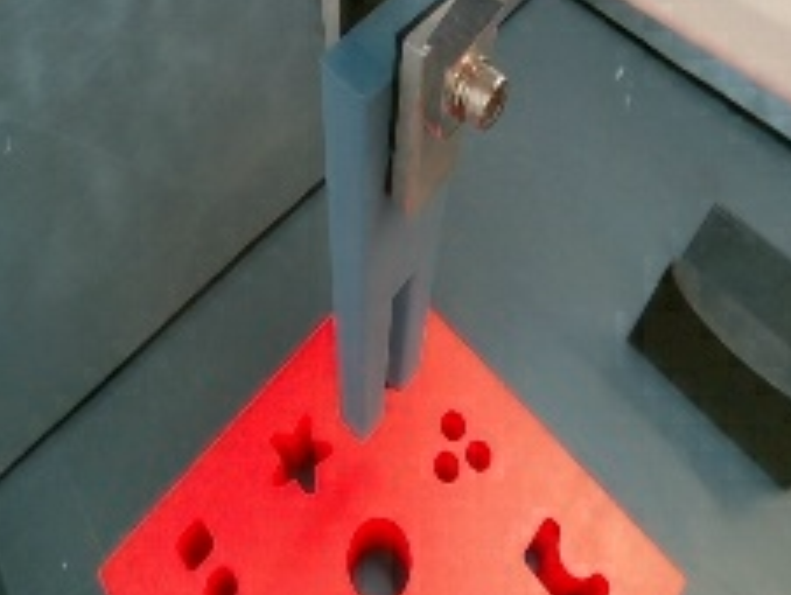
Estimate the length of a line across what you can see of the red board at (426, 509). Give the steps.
True size ≈ 27.0 cm
Endpoints: (152, 509), (621, 509)
Size in pixels = 621 - 152 = 469 px
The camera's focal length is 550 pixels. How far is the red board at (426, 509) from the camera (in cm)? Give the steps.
Distance from the camera = focal length × true size / size in pixels = 550 × 27.0 / 469 = 31.7 cm
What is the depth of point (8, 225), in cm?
34.7
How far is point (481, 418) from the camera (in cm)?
33.6
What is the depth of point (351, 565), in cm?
32.0
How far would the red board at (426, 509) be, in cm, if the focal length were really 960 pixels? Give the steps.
Distance from the camera = focal length × true size / size in pixels = 960 × 27.0 / 469 = 55.3 cm
